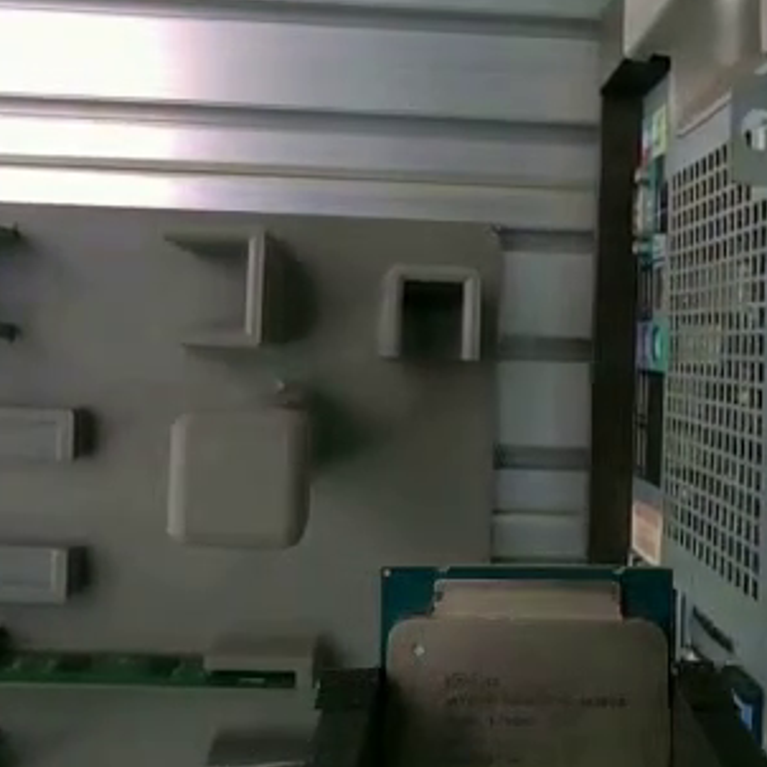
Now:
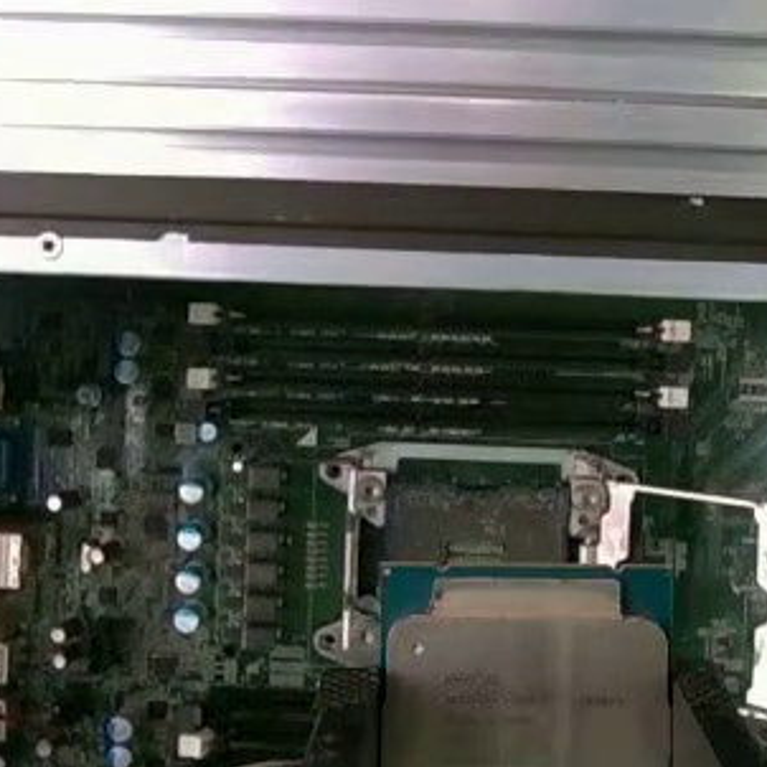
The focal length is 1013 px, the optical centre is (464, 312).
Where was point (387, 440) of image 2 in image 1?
out of view
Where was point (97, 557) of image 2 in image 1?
out of view
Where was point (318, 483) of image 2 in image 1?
out of view
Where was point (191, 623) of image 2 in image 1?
out of view
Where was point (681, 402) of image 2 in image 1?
out of view
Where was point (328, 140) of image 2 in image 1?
out of view
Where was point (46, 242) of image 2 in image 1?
out of view
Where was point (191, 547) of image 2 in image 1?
out of view
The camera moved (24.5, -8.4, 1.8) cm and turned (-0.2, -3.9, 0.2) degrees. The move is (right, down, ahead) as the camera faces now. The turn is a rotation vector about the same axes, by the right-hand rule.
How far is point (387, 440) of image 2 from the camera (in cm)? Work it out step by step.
In image 1: out of view, so can't triangulate
Depth by eye ≈ 32.8 cm
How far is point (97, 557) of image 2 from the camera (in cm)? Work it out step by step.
In image 1: out of view, so can't triangulate
Depth by eye ≈ 31.8 cm
